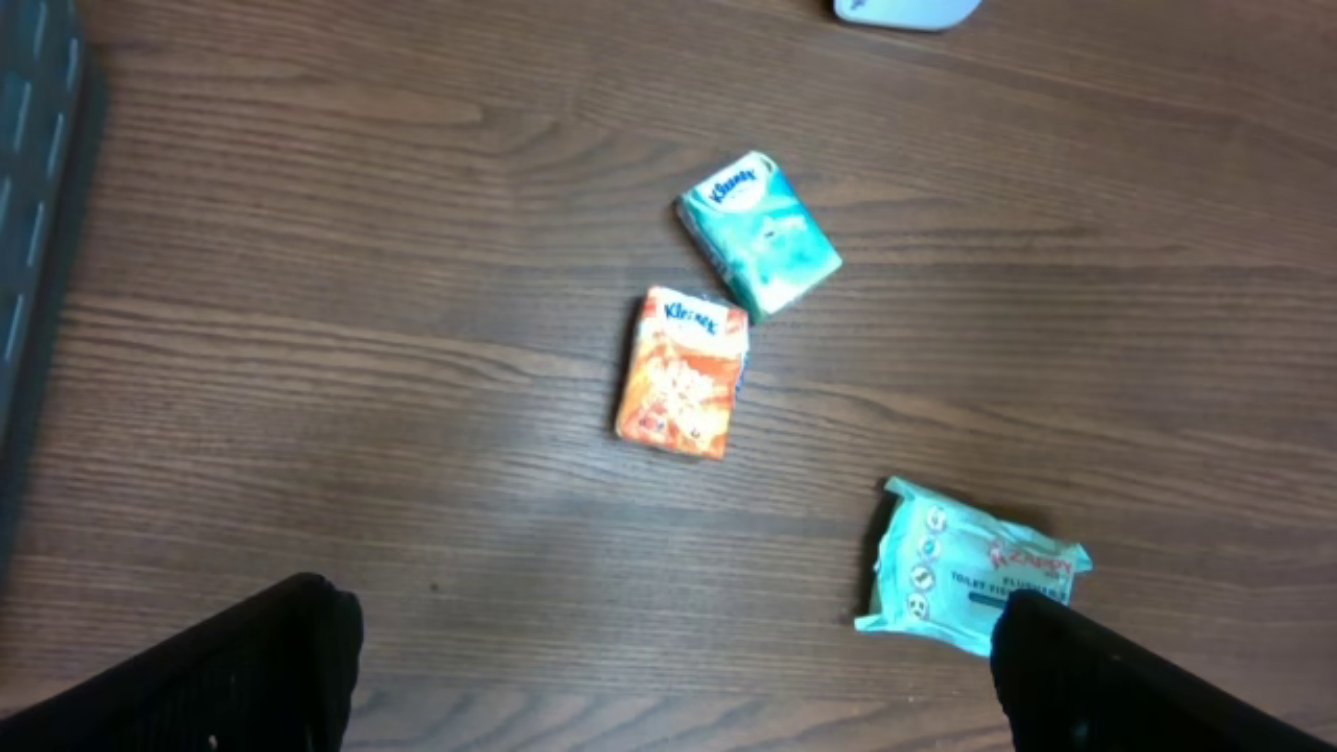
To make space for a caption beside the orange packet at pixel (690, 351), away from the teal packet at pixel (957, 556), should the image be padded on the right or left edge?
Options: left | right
left

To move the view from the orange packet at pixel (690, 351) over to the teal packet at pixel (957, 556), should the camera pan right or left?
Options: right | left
right

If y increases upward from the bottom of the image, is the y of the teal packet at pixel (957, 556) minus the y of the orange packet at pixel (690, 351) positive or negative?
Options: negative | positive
negative

